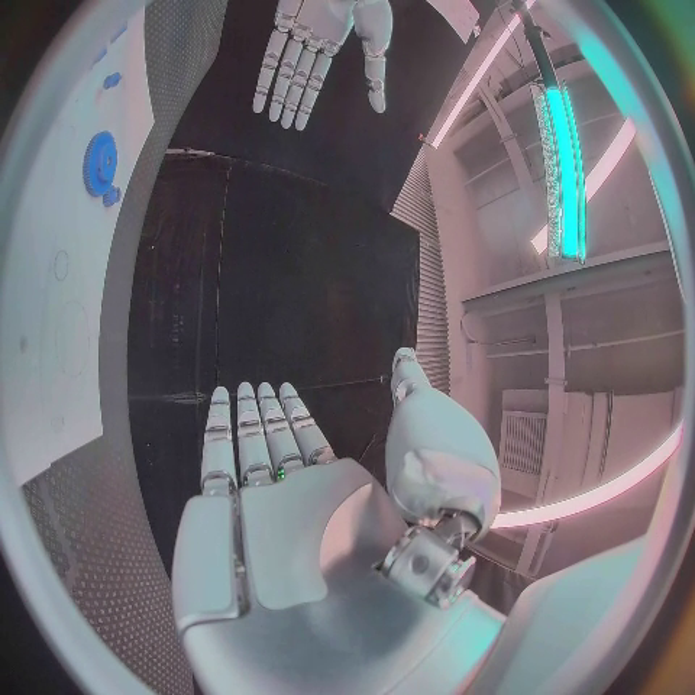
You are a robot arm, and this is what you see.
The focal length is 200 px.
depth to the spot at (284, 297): 80.4 cm
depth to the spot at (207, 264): 63.1 cm
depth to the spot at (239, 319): 71.6 cm
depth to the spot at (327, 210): 87.9 cm
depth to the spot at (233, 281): 69.2 cm
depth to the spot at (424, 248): 139.9 cm
